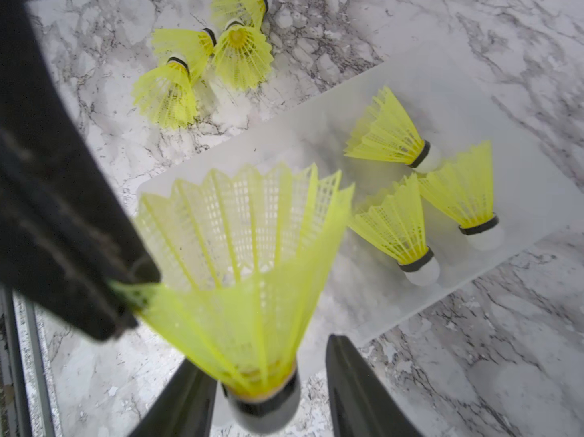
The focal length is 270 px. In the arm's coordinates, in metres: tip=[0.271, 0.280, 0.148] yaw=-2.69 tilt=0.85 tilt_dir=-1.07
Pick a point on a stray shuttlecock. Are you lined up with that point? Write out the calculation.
Stray shuttlecock: at (387, 220)
Where the gripper would land if lowered straight down: (276, 334)
Error right in the picture ≈ 0.082 m
Error up in the picture ≈ 0.073 m
Picture right, in the arm's axes = (cos(yaw), sin(yaw)) = (cos(-2.69), sin(-2.69)) = (-0.900, -0.436)
Picture up, in the arm's axes = (-sin(yaw), cos(yaw)) = (0.436, -0.900)
Move = error right × picture right + error up × picture up = 0.082 × (-0.900, -0.436) + 0.073 × (0.436, -0.900) = (-0.042, -0.101) m
New position = tip + move = (0.271, 0.280) + (-0.042, -0.101) = (0.229, 0.179) m
Distance to move = √((-0.042)² + (-0.101)²) = 0.109 m
Lined up (within 0.02 m)? 0.109 ≥ 0.02, so no
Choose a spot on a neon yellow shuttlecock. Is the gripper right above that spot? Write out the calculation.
Neon yellow shuttlecock: at (240, 6)
Where the gripper would land if lowered straight down: (276, 334)
Error right in the picture ≈ -0.036 m
Error up in the picture ≈ 0.301 m
Picture right, in the arm's axes = (cos(yaw), sin(yaw)) = (cos(-2.69), sin(-2.69)) = (-0.900, -0.436)
Picture up, in the arm's axes = (-sin(yaw), cos(yaw)) = (0.436, -0.900)
Move = error right × picture right + error up × picture up = -0.036 × (-0.900, -0.436) + 0.301 × (0.436, -0.900) = (0.164, -0.255) m
New position = tip + move = (0.271, 0.280) + (0.164, -0.255) = (0.435, 0.025) m
Distance to move = √(0.164² + (-0.255)²) = 0.303 m
Lined up (within 0.02 m)? 0.303 ≥ 0.02, so no
